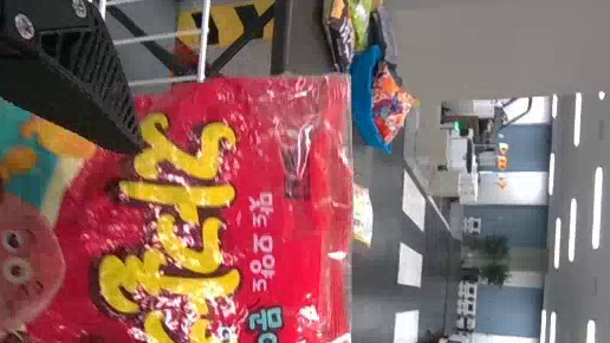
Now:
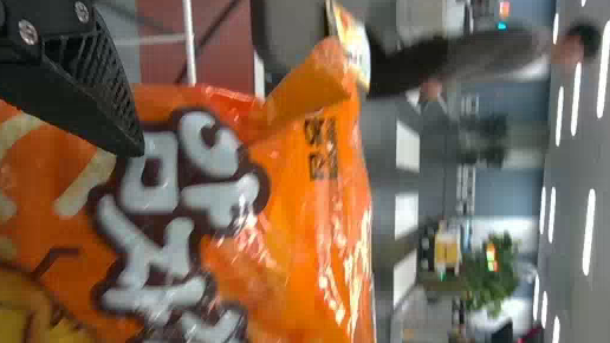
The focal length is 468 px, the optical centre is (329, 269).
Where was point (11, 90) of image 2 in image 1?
on the gripper
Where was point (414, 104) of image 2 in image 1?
[417, 221]
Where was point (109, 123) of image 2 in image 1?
on the gripper
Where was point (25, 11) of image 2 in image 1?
on the gripper
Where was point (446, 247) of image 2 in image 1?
out of view
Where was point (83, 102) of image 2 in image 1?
on the gripper
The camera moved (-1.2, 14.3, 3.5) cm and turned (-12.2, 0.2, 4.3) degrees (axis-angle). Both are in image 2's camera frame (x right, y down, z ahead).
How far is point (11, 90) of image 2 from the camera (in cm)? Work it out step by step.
Match in image 1: it moves with the camera, so can't triangulate
Estimated depth ≈ 11.8 cm
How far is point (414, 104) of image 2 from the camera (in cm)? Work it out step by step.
Match in image 1: (417, 221)
Lens distortion: small
Without the rotation = (417, 221) rotated by (12.2, -0.2, -4.3) degrees = (412, 110)
Disparity in y = 110 - 104 = 6 px, too small to triangulate
Estimated depth ≈ 658.8 cm
